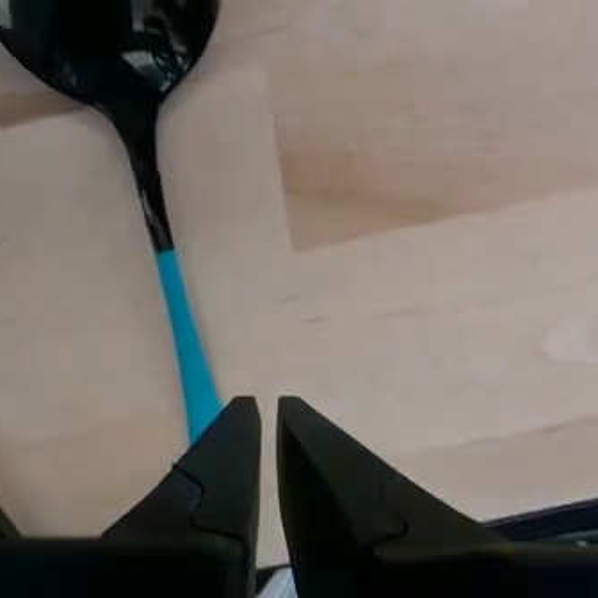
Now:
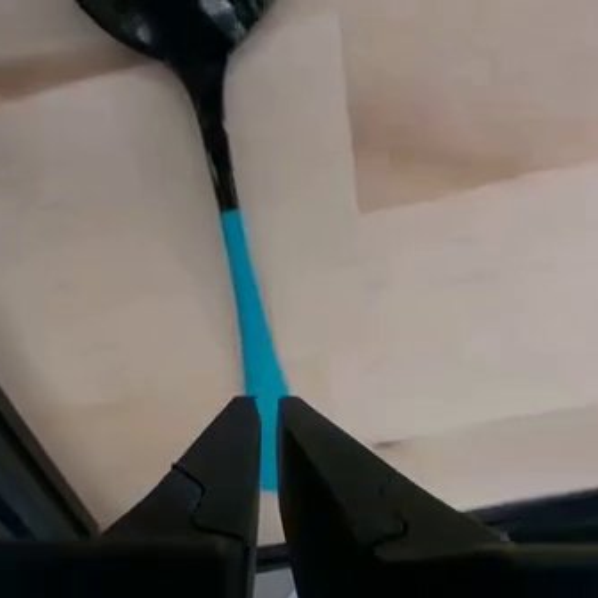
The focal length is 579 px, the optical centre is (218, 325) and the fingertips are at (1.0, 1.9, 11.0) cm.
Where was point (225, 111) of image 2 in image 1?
[158, 155]
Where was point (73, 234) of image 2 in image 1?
[12, 273]
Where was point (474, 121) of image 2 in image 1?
[397, 167]
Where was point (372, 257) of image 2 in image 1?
[306, 293]
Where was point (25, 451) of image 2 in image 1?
out of view
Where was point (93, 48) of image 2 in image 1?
[26, 94]
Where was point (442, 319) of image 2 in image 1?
[374, 352]
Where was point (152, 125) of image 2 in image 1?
[88, 169]
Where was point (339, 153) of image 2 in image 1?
[271, 196]
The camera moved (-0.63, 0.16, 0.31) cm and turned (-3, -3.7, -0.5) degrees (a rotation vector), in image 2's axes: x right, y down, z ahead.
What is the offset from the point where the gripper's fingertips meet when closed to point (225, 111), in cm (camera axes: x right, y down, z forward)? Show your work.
Same point in image 1: (158, 155)
Lens distortion: small
Without the rotation = (158, 155) rotated by (3, 3.7, 0.5) degrees = (197, 122)
Disparity in x = 197 − 225 = -28 px
Pixels from centre = 197 − 218 = -21 px
Depth = (focal length × move right − pixels from centre × move ahead) ÷ disparity = (579 × (-0.63) − (-21) × 0.31) ÷ (-28) = (-364.77 − (-6.51)) ÷ (-28) = -358.26 ÷ (-28) = 12.8 cm
Right of the camera = (x − centre x) × depth ÷ focal length = (225 − 218) × 12.8 ÷ 579 = 0.2 cm
Down from the camera = (y − centre y) × depth ÷ focal length = (111 − 325) × 12.8 ÷ 579 = -4.7 cm
From the fingertips = (right, down, depth) − fingertips = (0.2, -4.7, 12.8) − (1.0, 1.9, 11.0) = (-0.8, -6.6, 1.8) cm
If I closed now, would that point be between the fingertips? no
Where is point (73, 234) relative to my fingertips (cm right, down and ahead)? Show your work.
Same point in image 1: (12, 273)
Lens distortion: small, but the point shifts too little to triangulate reliably
Depth ≈ 14.5 cm
Right of the camera = (x − centre x) × depth ÷ focal length = (73 − 218) × 14.5 ÷ 579 = -3.6 cm
Down from the camera = (y − centre y) × depth ÷ focal length = (234 − 325) × 14.5 ÷ 579 = -2.3 cm
From the fingertips = (right, down, depth) − fingertips = (-3.6, -2.3, 14.5) − (1.0, 1.9, 11.0) = (-4.6, -4.2, 3.5) cm
If I closed now, would that point be between the fingertips? no
